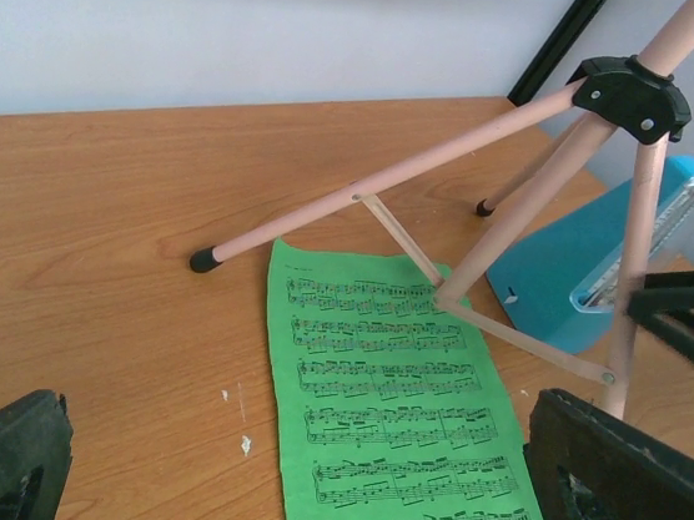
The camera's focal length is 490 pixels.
up-down alignment to the stand @ (628, 94), tool frame (cm): up by 3.5
the stand @ (628, 94) side relative to gripper (left/right): right
the stand @ (628, 94) offset from fingertips along pointing direction (cm): 20.4
the blue metronome @ (553, 281) L/R of the gripper: right
forward distance from the gripper tips along the approach axis to the blue metronome @ (553, 281) (cm): 32.8
